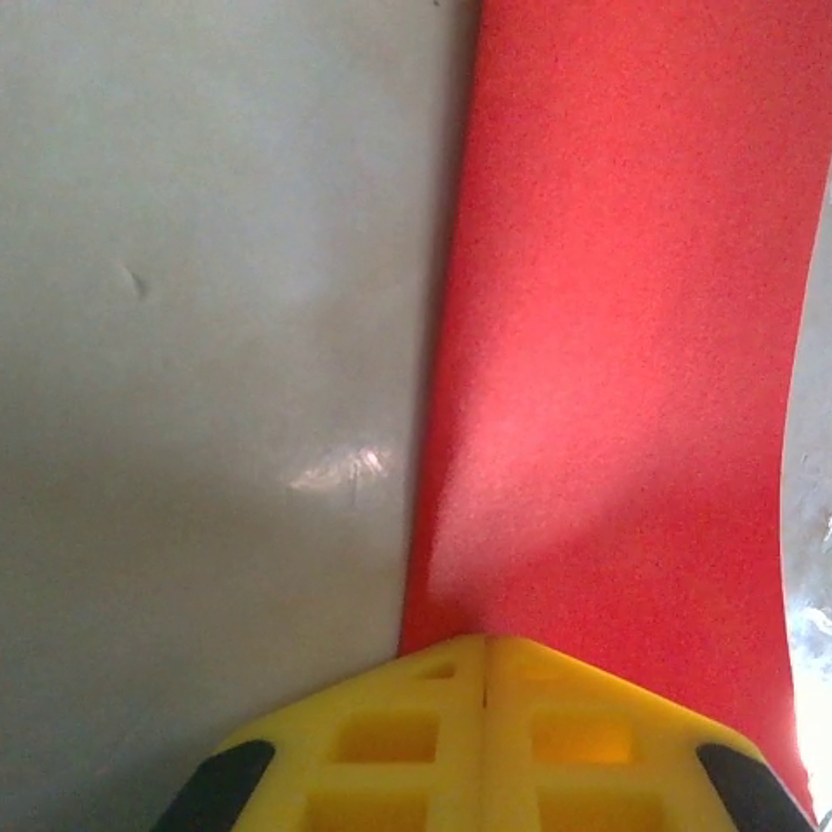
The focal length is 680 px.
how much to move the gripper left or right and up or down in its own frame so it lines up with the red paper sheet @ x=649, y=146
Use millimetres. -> The gripper should go 22 millimetres right and 65 millimetres up.
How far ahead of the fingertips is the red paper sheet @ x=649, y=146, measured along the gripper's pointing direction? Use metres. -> Close to 0.031 metres.
